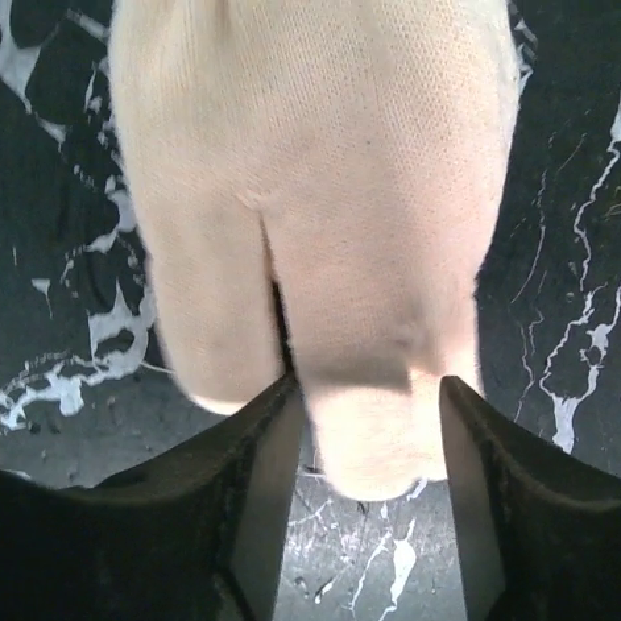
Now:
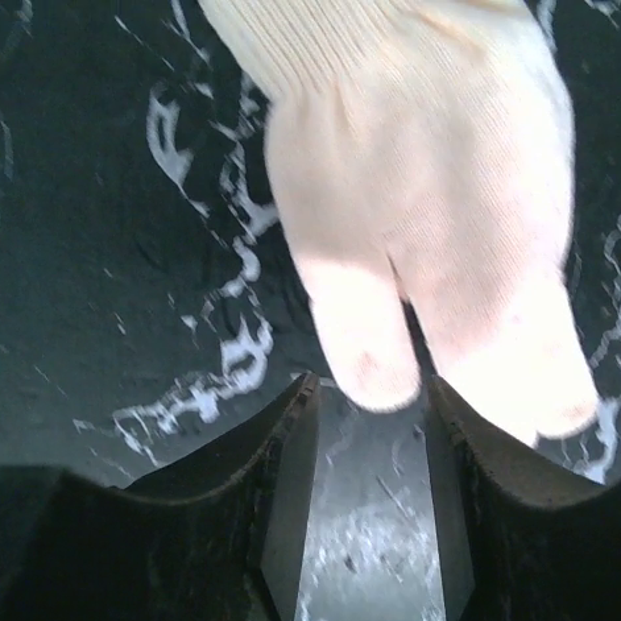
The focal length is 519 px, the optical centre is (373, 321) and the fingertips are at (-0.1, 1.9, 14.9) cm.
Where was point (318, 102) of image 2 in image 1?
out of view
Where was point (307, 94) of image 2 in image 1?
out of view
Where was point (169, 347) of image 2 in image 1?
[14, 318]
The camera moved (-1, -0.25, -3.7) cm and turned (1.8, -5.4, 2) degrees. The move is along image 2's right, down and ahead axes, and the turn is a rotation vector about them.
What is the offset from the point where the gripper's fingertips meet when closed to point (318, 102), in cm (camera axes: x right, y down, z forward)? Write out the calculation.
Match in image 1: out of view, so can't triangulate
Depth ~ 16.0 cm
Right of the camera = (x - centre x) * depth / focal length = (318 - 373) * 16.0 / 519 = -1.7 cm
Down from the camera = (y - centre y) * depth / focal length = (102 - 321) * 16.0 / 519 = -6.8 cm
From the fingertips = (right, down, depth) - fingertips = (-1.7, -6.8, 16.0) - (-0.1, 1.9, 14.9) = (-1.6, -8.7, 1.1) cm
Would closing now pinch that exact spot? no
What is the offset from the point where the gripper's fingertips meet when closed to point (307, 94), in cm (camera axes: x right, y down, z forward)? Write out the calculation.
Match in image 1: out of view, so can't triangulate
Depth ~ 15.9 cm
Right of the camera = (x - centre x) * depth / focal length = (307 - 373) * 15.9 / 519 = -2.0 cm
Down from the camera = (y - centre y) * depth / focal length = (94 - 321) * 15.9 / 519 = -7.0 cm
From the fingertips = (right, down, depth) - fingertips = (-2.0, -7.0, 15.9) - (-0.1, 1.9, 14.9) = (-1.9, -8.9, 1.0) cm
Would closing now pinch that exact spot? no
